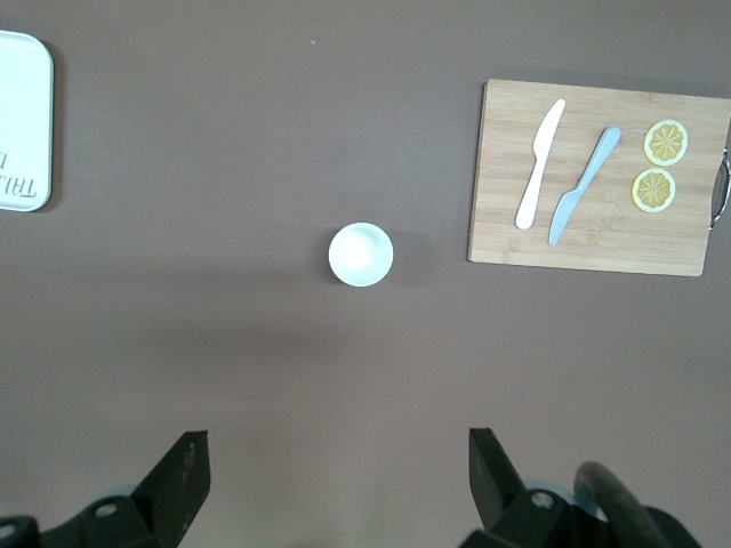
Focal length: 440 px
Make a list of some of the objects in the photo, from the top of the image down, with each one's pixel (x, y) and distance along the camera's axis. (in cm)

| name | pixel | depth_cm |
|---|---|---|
| white tray | [25, 64] | 55.9 |
| white knife | [545, 134] | 58.3 |
| white knife | [610, 137] | 58.2 |
| lemon slice | [666, 142] | 58.9 |
| lemon slice | [653, 190] | 59.7 |
| wooden cutting board | [607, 232] | 60.4 |
| white cup | [360, 254] | 53.9 |

